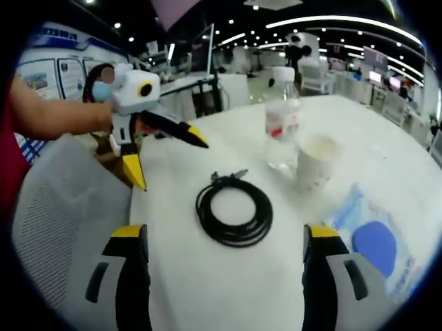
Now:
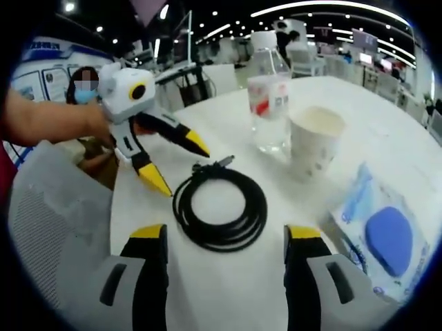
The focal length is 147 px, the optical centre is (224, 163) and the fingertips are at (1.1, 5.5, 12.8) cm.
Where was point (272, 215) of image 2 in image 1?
[277, 220]
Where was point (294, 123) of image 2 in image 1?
[301, 149]
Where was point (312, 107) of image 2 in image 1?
[317, 135]
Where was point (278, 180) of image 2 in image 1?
[284, 192]
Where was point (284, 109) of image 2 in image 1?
[295, 134]
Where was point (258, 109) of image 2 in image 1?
[273, 132]
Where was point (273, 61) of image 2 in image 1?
[289, 90]
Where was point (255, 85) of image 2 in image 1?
[273, 114]
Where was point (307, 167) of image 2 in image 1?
[308, 183]
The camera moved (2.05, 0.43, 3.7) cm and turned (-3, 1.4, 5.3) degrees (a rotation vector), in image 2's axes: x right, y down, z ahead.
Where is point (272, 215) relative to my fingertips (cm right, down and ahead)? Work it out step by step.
In image 1: (277, 220)
Lens distortion: small
With the camera's turn undone = (277, 220) rotated by (3, -1.4, -5.3) degrees = (277, 206)
Parallax in y = 206 − 215 = -9 px, too small to triangulate
Depth ≈ 14.8 cm
Right of the camera ≈ 5.4 cm
Down from the camera ≈ 5.8 cm
Offset = (right, down, depth) − fingertips = (5.4, 5.8, 14.8) − (1.1, 5.5, 12.8) = (4.3, 0.3, 2.0) cm
Between the fingers? no
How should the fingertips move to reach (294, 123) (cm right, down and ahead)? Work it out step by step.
In image 1: (301, 149)
Lens distortion: significant, but it mostly cancels in the depth
With the camera's turn undone = (301, 149) rotated by (3, -1.4, -5.3) degrees = (295, 135)
Parallax in y = 135 − 123 = 12 px
Pixels from centre = 135 − 163 = -28 px
Depth = (focal length × move down − pixels from centre × move ahead) / parallax = (147 × 0.43 − (-28) × 3.7) / 12 = (63.21 − (-103.6)) / 12 = 166.81 / 12 = 13.9 cm
Right of the camera ≈ 7.5 cm
Down from the camera ≈ -4.2 cm
Offset = (right, down, depth) − fingertips = (7.5, -4.2, 13.9) − (1.1, 5.5, 12.8) = (6.4, -9.7, 1.1) cm
Between the fingers? no
